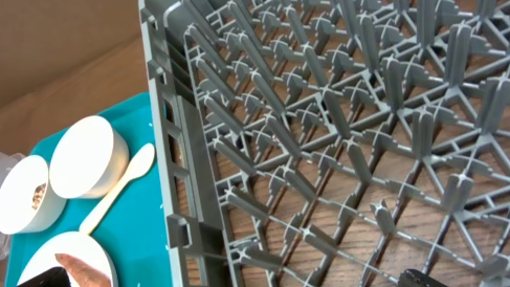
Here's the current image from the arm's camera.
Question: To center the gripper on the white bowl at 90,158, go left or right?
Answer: left

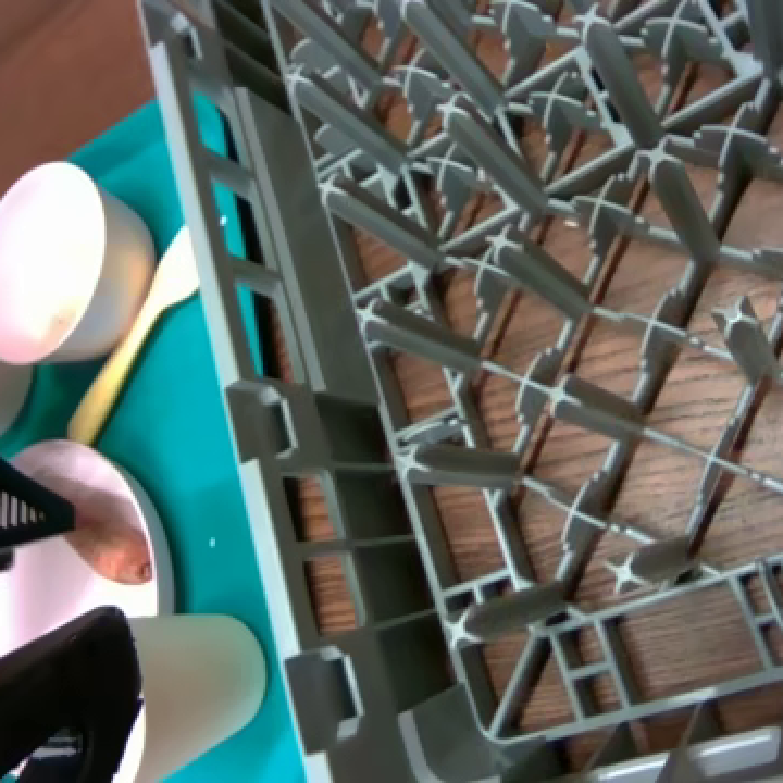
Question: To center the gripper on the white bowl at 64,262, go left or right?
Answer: left

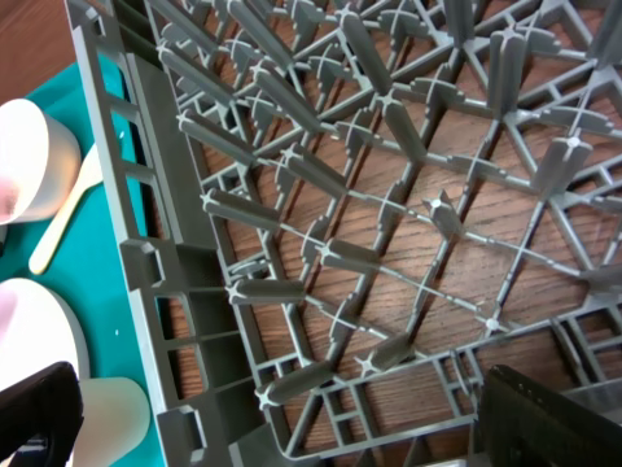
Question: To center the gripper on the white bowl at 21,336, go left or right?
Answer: left

